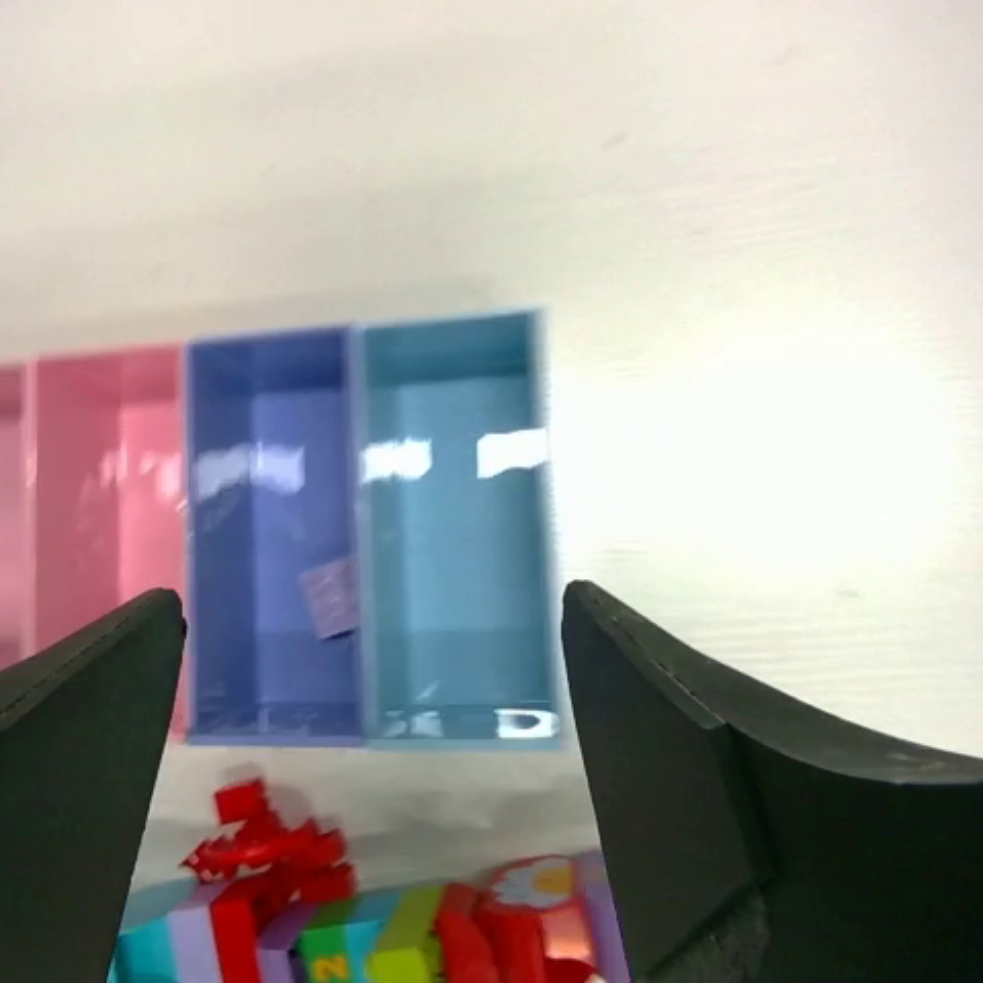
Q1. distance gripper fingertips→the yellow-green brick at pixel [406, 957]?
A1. 20.7cm

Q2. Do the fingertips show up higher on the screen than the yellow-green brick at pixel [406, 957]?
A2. yes

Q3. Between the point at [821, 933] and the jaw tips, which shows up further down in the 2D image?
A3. the point at [821, 933]

